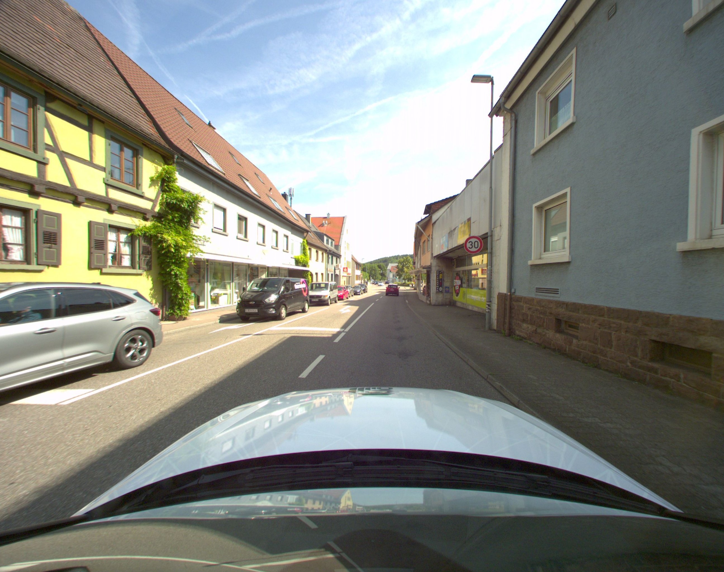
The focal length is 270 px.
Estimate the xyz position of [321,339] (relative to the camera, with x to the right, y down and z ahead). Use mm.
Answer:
(-1264, 1534, 7591)

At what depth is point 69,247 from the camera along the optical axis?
299 inches

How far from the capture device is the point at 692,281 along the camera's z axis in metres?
3.37

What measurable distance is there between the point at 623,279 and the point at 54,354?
8.72m

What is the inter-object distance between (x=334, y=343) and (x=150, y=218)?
8.44 metres

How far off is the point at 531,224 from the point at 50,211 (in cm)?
1266

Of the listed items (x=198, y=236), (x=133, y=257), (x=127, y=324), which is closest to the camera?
(x=127, y=324)

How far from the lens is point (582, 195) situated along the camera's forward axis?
522 centimetres

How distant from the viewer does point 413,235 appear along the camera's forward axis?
2703cm

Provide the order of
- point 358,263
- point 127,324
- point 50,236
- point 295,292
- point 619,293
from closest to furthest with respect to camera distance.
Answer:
point 619,293 → point 127,324 → point 50,236 → point 295,292 → point 358,263

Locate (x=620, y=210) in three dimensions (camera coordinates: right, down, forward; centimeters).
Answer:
(411, -118, 439)

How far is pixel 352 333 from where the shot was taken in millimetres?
8657

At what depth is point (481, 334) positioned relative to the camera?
26.3 feet

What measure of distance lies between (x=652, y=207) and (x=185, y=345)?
993cm

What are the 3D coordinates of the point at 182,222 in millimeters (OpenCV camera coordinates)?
(-7441, -2485, 10939)

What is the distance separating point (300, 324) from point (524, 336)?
7.45m

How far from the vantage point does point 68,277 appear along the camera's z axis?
7586 millimetres

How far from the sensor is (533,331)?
6.78 meters

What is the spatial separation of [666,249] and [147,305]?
879cm

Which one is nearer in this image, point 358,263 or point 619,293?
point 619,293

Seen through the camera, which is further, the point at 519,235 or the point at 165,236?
the point at 165,236

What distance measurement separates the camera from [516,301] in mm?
7667

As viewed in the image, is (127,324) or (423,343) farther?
(423,343)
